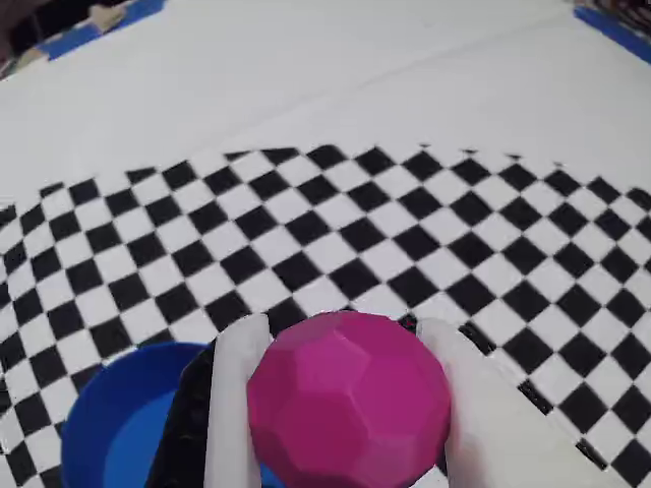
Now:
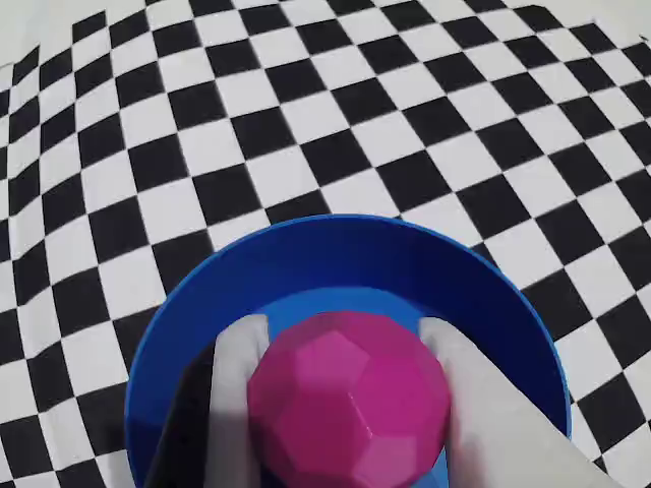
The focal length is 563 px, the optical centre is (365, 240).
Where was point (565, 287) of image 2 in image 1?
hidden
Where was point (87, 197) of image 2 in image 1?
[24, 347]
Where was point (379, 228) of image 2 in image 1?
[184, 349]
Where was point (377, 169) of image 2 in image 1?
[202, 308]
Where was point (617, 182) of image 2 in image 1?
[386, 282]
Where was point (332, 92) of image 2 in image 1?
[170, 255]
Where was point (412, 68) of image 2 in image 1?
[225, 226]
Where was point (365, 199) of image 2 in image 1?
[195, 330]
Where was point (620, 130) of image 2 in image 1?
[392, 238]
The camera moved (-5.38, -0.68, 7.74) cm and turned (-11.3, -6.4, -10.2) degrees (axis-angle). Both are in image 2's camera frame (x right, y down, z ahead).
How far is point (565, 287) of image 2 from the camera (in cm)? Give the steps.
Match in image 1: hidden, so can't triangulate
Depth by eye ≈ 17.0 cm
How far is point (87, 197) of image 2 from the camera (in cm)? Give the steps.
Match in image 1: (24, 347)
Lens distortion: too large to triangulate
Depth by eye ≈ 17.7 cm
